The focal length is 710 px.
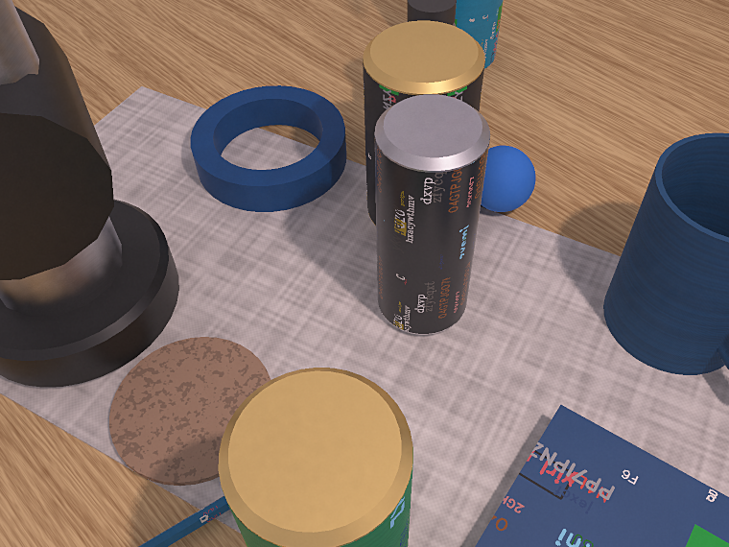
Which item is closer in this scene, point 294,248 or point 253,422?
point 253,422

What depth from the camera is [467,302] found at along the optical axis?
1.398 ft

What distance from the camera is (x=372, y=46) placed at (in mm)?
385

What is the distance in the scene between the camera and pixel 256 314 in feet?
1.394

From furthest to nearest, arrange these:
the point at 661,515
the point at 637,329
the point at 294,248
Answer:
1. the point at 294,248
2. the point at 637,329
3. the point at 661,515

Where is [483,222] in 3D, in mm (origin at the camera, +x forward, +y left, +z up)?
(468, -79, 34)

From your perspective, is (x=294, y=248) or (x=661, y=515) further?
(x=294, y=248)

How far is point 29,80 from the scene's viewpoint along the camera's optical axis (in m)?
0.300

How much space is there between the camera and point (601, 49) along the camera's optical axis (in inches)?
23.28

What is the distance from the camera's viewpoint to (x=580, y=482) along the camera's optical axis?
0.332m

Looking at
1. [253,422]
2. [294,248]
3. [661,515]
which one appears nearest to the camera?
[253,422]

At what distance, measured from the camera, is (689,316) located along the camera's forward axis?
1.161 feet

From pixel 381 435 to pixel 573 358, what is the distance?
0.195 metres

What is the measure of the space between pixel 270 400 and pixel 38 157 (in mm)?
146

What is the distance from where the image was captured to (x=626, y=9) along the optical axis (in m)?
0.629

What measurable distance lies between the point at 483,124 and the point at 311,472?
0.177 metres

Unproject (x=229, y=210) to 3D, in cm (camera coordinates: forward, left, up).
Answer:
(48.0, 9.1, 4.2)

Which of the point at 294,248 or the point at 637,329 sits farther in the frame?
the point at 294,248

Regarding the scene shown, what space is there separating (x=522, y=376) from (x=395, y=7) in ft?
1.283

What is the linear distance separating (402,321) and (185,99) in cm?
28.1

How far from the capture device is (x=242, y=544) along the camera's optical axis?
341mm

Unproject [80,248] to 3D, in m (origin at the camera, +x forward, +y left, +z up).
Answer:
(0.339, 0.135, 0.012)

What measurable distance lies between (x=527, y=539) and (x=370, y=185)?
0.224m
